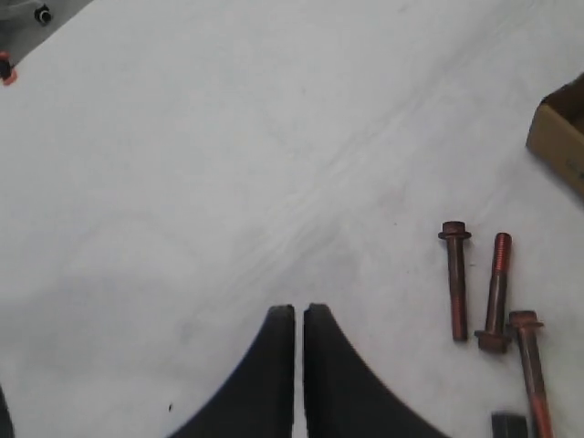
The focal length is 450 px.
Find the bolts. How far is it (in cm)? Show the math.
Location: (495, 291)
Endpoints: (492, 352), (493, 247)
Size in the image = √((493 − 492)² + (352 − 247)²) = 105 px
Actual size ≈ 6.4 cm
Distance = focal length × actual size ÷ size in the image = 450 × 6.4 ÷ 105 = 27.4 cm
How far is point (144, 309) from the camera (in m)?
0.354
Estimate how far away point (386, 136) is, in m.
0.350
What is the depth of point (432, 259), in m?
0.303
